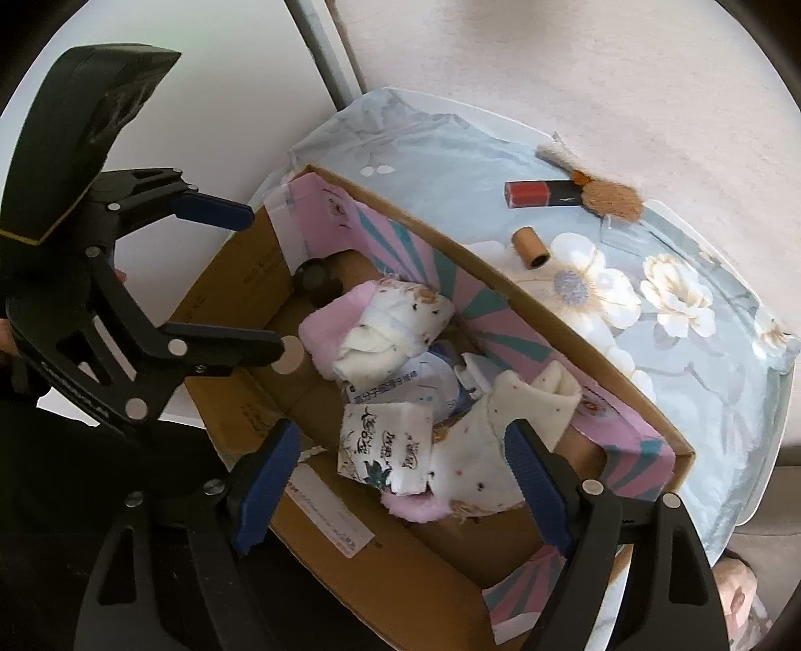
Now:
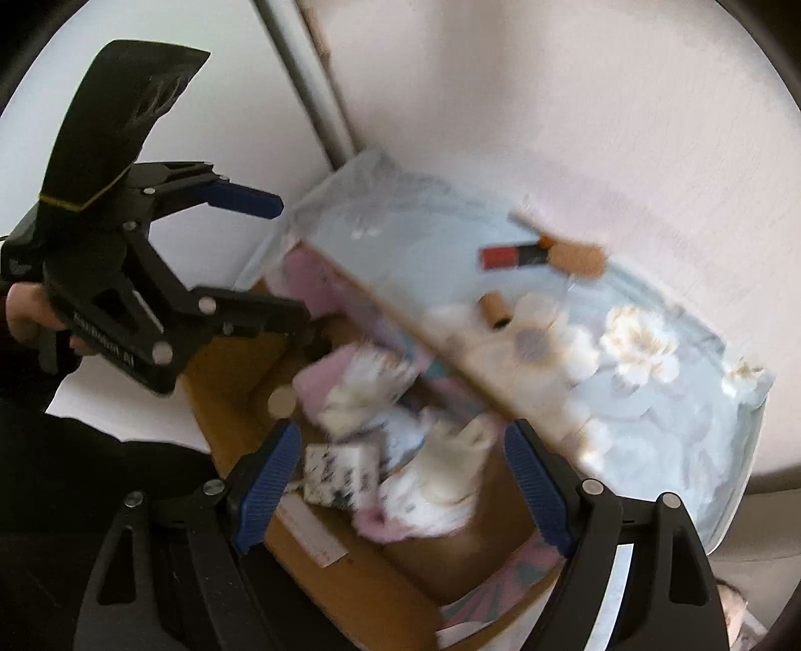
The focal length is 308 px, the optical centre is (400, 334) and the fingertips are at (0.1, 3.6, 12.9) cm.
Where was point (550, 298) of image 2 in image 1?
[587, 239]
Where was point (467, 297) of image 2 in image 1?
[498, 234]
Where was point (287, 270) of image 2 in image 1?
[293, 199]
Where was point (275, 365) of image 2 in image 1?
[276, 315]
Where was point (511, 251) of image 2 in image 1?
[542, 188]
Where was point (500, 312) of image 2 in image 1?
[536, 250]
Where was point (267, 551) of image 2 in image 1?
[280, 542]
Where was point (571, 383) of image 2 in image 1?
[615, 331]
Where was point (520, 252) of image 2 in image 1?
[552, 190]
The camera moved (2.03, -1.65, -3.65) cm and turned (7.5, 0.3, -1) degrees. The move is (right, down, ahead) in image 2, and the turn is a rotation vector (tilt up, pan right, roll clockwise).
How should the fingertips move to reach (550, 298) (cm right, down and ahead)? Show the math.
Same point in image 1: (587, 239)
Lens distortion: too large to triangulate
Depth by eye ≈ 28.1 cm
Right of the camera ≈ 15.1 cm
Down from the camera ≈ -3.6 cm
Offset = (right, down, depth) - fingertips = (15.1, -3.6, 28.1) - (0.1, 3.6, 12.9) = (15.0, -7.2, 15.2) cm
Would the fingertips close on that exact spot? no
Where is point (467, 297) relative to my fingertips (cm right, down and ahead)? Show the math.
Same point in image 1: (498, 234)
Lens distortion: too large to triangulate
Depth by eye ≈ 30.5 cm
Right of the camera = (x - centre x) × depth / focal length = (467 - 400) × 30.5 / 308 = 6.6 cm
Down from the camera = (y - centre y) × depth / focal length = (297 - 334) × 30.5 / 308 = -3.7 cm
Offset = (right, down, depth) - fingertips = (6.6, -3.7, 30.5) - (0.1, 3.6, 12.9) = (6.5, -7.3, 17.6) cm
Would the fingertips close on that exact spot? no
